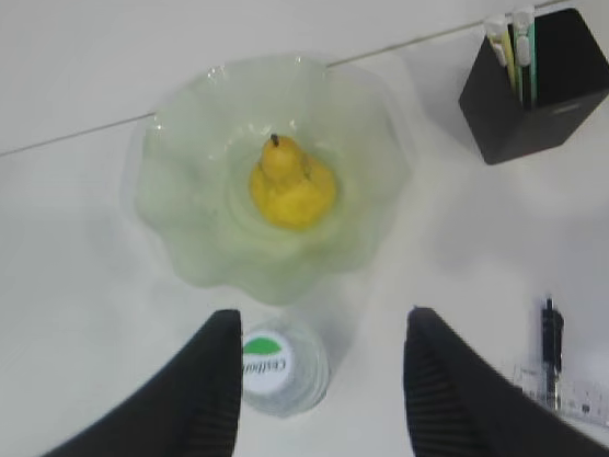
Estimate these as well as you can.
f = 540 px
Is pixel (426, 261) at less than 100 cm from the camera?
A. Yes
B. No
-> A
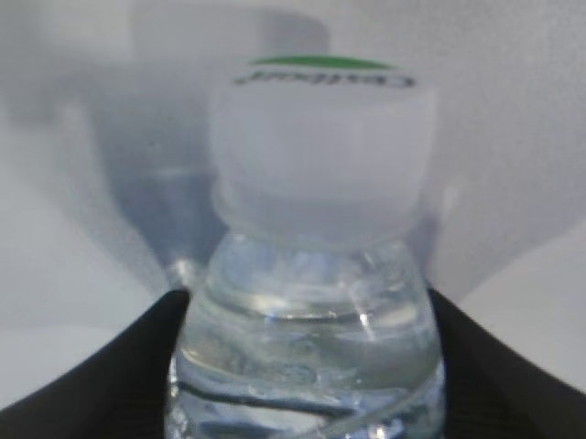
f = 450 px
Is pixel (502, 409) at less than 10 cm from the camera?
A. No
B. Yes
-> B
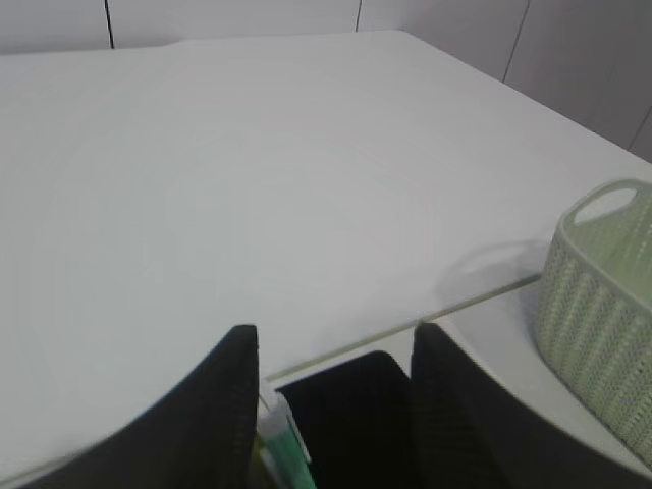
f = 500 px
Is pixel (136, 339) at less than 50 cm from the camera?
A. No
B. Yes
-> B
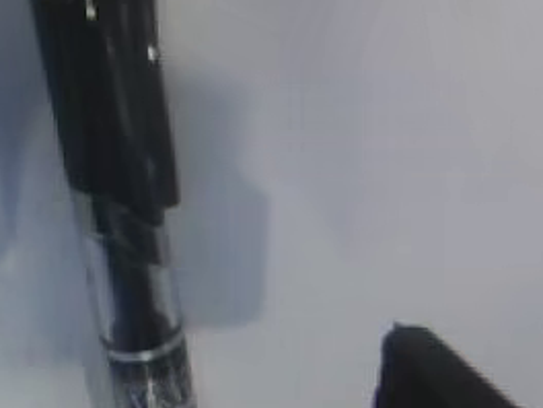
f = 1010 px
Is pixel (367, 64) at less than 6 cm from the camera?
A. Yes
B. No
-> B
